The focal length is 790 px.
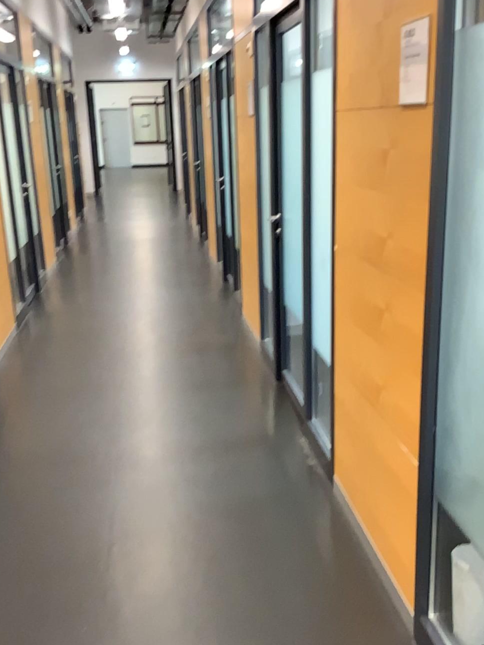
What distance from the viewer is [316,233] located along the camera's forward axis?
368cm

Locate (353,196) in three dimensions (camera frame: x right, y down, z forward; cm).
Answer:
(36, -40, 258)

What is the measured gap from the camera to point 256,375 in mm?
4872

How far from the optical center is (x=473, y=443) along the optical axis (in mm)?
1929

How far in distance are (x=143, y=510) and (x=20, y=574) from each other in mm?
610

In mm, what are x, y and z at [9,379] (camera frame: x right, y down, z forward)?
(-1444, 356, 4946)

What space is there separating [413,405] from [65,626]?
132cm

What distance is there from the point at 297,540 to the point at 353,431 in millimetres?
493

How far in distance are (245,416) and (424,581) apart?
2.01 metres

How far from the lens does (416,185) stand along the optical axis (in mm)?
2359

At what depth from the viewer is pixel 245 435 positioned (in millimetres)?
4034

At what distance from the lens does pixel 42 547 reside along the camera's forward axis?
3036 mm

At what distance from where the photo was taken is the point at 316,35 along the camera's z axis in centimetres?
374

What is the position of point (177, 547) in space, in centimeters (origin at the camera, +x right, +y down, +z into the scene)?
(-24, 86, 299)

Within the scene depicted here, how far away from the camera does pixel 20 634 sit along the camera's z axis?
2504 mm

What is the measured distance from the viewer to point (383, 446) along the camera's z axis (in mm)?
2634

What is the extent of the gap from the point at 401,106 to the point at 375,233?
1.30 feet
